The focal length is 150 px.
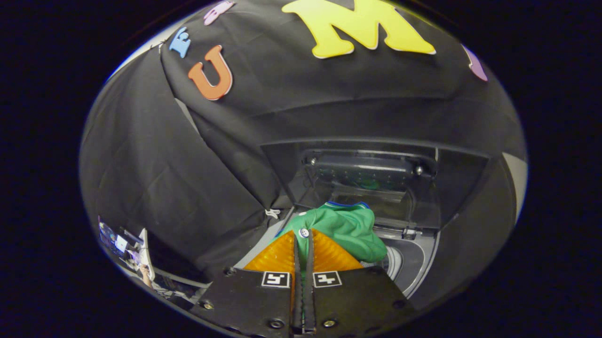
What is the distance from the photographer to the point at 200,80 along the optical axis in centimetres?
48.7

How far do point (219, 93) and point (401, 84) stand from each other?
0.742m

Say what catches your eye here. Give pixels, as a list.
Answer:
- washing machine (414, 262)
- bright screen (125, 244)
- green garment (348, 227)

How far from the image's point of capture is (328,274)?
2.45 inches

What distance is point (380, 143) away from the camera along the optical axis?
6.12 inches

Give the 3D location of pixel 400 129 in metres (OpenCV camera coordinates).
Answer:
(0.327, -0.165, 0.430)

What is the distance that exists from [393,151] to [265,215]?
1250 mm

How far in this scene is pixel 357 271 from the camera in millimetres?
62

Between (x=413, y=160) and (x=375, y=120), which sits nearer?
(x=413, y=160)

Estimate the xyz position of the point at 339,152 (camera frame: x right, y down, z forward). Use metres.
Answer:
(0.044, -0.028, 0.193)

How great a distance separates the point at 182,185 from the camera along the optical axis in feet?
2.458

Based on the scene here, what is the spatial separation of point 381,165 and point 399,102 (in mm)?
352

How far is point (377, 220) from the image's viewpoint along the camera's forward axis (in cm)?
26.6

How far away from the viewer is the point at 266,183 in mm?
1081

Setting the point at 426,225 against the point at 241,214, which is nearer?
the point at 426,225

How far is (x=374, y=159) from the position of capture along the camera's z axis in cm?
17.4

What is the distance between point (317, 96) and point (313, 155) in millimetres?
343

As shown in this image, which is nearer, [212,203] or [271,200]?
[212,203]
